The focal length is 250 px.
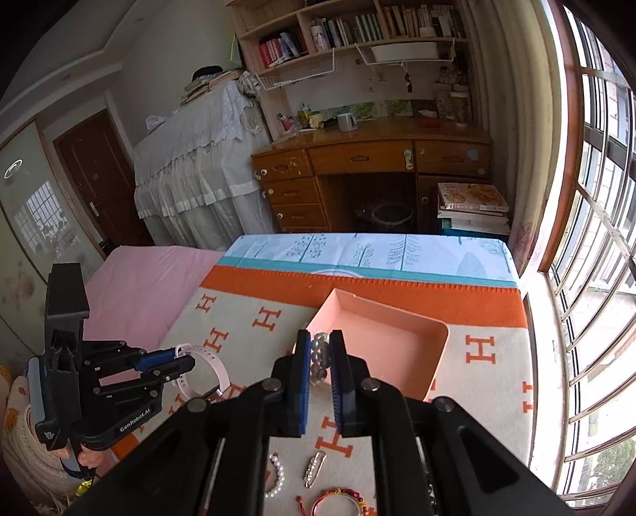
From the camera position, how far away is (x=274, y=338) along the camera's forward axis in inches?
14.96

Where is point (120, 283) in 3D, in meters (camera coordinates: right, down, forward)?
(-1.083, 0.053, 0.999)

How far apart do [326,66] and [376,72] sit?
0.978ft

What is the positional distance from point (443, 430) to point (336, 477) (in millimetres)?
245

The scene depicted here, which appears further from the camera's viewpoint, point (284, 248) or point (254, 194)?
point (254, 194)

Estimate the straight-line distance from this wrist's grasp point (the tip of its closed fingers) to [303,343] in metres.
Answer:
0.02

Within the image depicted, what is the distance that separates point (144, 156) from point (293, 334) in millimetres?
2263

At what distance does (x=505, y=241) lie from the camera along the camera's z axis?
0.65m

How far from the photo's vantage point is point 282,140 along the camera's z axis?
1.25 meters

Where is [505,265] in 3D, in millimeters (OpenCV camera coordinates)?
(341, -15, 350)

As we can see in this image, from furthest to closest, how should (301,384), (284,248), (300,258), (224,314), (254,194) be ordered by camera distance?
1. (254,194)
2. (284,248)
3. (300,258)
4. (224,314)
5. (301,384)

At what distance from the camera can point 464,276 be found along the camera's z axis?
0.36 metres

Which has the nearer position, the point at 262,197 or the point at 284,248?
the point at 284,248

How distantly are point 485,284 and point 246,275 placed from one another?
475mm

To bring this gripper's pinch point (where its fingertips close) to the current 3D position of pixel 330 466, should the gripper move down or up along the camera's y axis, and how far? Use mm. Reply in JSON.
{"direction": "down", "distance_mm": 190}

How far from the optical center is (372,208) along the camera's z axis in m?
1.38

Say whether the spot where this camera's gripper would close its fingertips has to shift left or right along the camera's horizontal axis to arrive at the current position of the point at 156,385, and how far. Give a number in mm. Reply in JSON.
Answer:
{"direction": "left", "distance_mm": 138}

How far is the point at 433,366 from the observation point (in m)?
0.26

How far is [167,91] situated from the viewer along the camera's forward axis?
4.091 ft

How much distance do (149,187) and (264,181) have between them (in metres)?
1.23

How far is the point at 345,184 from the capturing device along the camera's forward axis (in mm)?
1377

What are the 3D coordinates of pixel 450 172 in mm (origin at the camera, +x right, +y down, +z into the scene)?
(556, -424, 853)

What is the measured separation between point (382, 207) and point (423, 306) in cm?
112.4

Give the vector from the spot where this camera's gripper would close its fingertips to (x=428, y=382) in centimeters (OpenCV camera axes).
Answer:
(12.7, 9.2, 11.4)

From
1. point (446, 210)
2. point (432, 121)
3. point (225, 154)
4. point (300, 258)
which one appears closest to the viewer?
point (300, 258)

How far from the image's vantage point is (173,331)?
1.486 ft
